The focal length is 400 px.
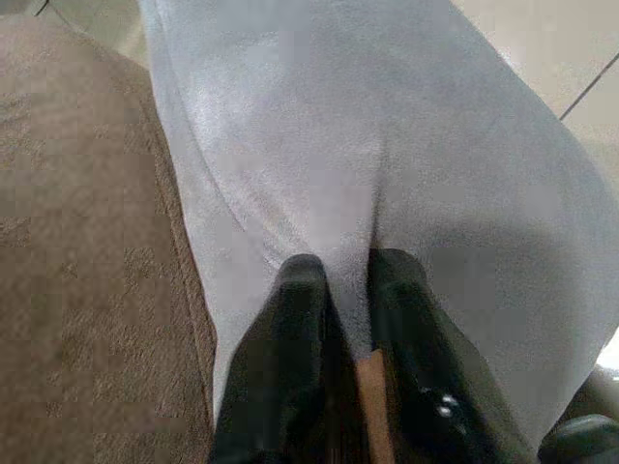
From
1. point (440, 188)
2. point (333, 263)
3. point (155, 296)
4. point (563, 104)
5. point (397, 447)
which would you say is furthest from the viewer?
point (563, 104)

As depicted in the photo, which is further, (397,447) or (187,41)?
(187,41)

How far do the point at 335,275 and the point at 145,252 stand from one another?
87mm

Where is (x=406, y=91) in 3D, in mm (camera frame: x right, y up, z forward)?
(28, 41, 118)

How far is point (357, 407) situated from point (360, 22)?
0.112 metres

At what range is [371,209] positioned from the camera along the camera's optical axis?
9.9 centimetres

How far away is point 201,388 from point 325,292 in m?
0.084

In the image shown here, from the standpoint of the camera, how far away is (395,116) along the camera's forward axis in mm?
112

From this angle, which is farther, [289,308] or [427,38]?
[427,38]

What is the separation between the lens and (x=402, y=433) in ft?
0.215

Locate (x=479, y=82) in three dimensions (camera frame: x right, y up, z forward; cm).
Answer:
(5.6, 5.0, 13.3)

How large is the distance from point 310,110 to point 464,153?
0.047 m

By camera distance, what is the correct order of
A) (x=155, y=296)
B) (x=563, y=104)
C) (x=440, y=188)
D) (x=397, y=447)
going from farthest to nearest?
(x=563, y=104), (x=155, y=296), (x=440, y=188), (x=397, y=447)

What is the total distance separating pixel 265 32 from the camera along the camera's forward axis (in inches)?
5.17

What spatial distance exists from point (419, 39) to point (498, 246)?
0.236 feet

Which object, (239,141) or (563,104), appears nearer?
(239,141)

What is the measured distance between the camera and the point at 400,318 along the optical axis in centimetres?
7.0

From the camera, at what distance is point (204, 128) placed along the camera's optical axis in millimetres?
136

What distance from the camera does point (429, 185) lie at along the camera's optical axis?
0.109 m

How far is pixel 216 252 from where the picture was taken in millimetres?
136

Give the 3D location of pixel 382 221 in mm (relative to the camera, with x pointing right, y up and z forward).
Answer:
(18, 2, 102)

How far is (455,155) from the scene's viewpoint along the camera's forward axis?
4.54 inches
